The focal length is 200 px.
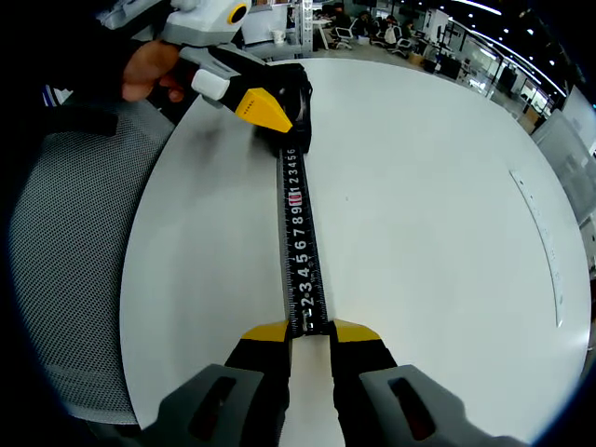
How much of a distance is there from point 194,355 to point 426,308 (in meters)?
0.187

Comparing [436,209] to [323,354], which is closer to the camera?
[323,354]

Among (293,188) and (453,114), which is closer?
(293,188)

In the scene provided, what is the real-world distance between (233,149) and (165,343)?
0.704 ft

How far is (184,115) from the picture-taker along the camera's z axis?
0.271m

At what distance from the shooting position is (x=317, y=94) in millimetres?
268

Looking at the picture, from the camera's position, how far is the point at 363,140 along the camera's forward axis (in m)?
0.210

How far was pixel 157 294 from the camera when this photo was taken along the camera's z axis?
0.134 metres

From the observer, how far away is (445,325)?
4.63 inches

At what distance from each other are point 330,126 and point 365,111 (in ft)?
0.242

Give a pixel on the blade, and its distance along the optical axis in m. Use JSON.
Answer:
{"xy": [300, 242], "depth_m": 0.140}

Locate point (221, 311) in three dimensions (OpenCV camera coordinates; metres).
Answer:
(-0.063, 0.062, 0.131)

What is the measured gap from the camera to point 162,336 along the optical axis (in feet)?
0.385

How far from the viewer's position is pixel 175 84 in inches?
5.89

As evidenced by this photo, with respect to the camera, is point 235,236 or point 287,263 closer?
point 287,263

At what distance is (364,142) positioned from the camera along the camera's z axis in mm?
208

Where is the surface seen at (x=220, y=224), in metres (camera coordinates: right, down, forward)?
(-0.075, -0.004, 0.164)
